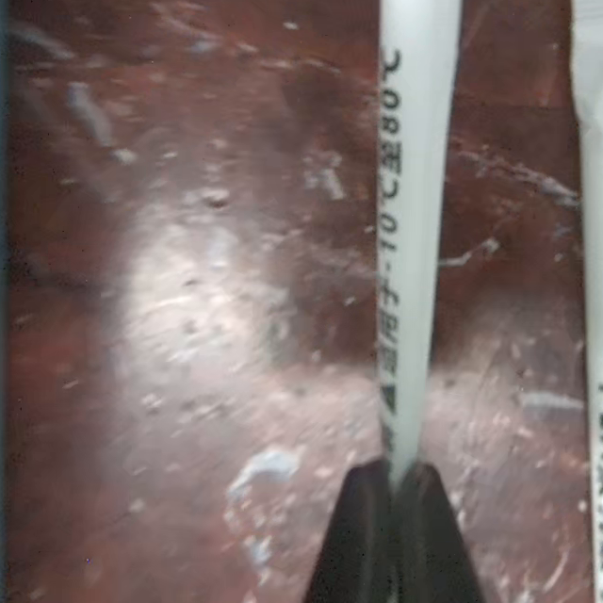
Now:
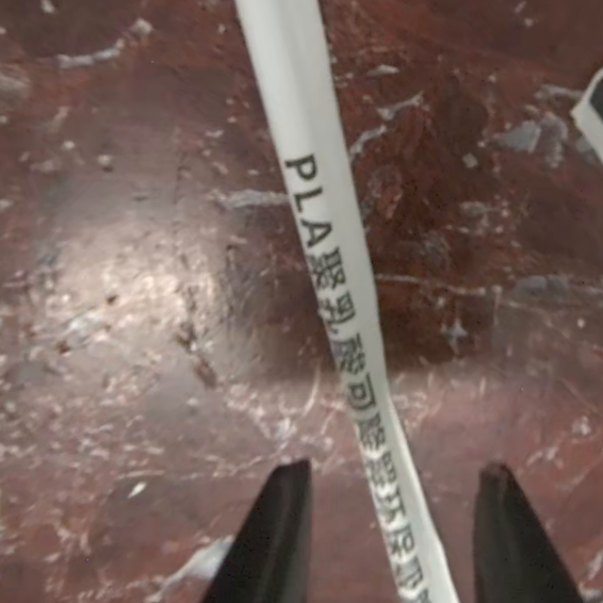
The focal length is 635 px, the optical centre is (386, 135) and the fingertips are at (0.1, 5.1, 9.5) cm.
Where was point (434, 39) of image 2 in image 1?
out of view
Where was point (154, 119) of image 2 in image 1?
[480, 321]
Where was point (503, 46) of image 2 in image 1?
out of view
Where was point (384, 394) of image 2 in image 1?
out of view
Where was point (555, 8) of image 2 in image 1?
out of view
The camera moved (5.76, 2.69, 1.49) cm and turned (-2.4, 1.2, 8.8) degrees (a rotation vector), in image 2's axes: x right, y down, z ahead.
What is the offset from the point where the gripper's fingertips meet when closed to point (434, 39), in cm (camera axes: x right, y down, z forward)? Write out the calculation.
Same point in image 1: out of view, so can't triangulate
Depth by eye ~ 10.4 cm
Right of the camera = (x - centre x) * depth / focal length = (434 - 386) * 10.4 / 635 = 0.8 cm
Down from the camera = (y - centre y) * depth / focal length = (39 - 135) * 10.4 / 635 = -1.6 cm
Offset = (right, down, depth) - fingertips = (0.8, -1.6, 10.4) - (0.1, 5.1, 9.5) = (0.7, -6.7, 0.9) cm
Between the fingers? no
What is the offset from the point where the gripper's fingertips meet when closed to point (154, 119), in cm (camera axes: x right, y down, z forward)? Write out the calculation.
Same point in image 1: (480, 321)
Lens distortion: small
Corrected for the turn = (480, 321) rotated by (2.4, -1.2, -8.8) degrees = (490, 277)
Parallax in x = 490 - 154 = 336 px
Pixels from centre = 490 - 386 = 104 px
Depth = (focal length * move right - pixels from centre * move ahead) / parallax = (635 * 5.76 - 104 * 1.49) / 336 = (3657.6 - 154.96) / 336 = 3502.64 / 336 = 10.4 cm
Right of the camera = (x - centre x) * depth / focal length = (154 - 386) * 10.4 / 635 = -3.8 cm
Down from the camera = (y - centre y) * depth / focal length = (119 - 135) * 10.4 / 635 = -0.3 cm
Offset = (right, down, depth) - fingertips = (-3.8, -0.3, 10.4) - (0.1, 5.1, 9.5) = (-3.9, -5.4, 0.9) cm
Between the fingers? no
